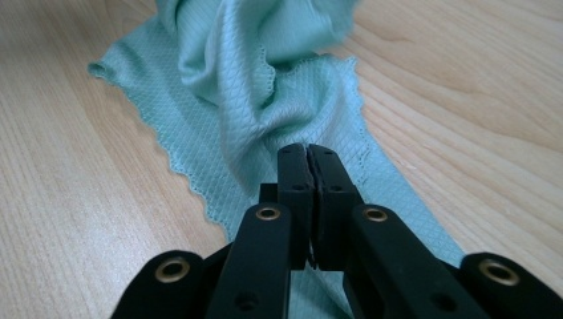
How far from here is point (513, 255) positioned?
114mm

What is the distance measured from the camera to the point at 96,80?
156mm

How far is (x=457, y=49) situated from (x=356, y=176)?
0.120 meters

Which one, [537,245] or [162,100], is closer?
[537,245]

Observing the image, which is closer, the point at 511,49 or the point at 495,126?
the point at 495,126

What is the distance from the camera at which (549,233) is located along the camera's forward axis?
0.119 meters

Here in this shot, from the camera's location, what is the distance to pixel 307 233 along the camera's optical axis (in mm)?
76

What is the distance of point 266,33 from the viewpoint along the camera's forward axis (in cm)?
13.8

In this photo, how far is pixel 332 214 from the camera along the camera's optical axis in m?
0.075

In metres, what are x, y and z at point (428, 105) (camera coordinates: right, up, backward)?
(0.077, 0.028, -0.151)

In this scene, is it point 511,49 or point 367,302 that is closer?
point 367,302

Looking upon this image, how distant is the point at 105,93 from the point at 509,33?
0.795 feet

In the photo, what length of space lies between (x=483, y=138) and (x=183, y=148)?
14.6 centimetres

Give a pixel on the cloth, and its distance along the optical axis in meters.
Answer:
(266, 80), 0.141 meters

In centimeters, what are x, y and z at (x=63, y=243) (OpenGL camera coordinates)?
(-8.7, -3.4, -11.4)

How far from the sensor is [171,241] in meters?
0.115

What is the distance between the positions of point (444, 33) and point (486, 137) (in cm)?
7.7

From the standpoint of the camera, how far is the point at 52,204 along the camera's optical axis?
0.399ft
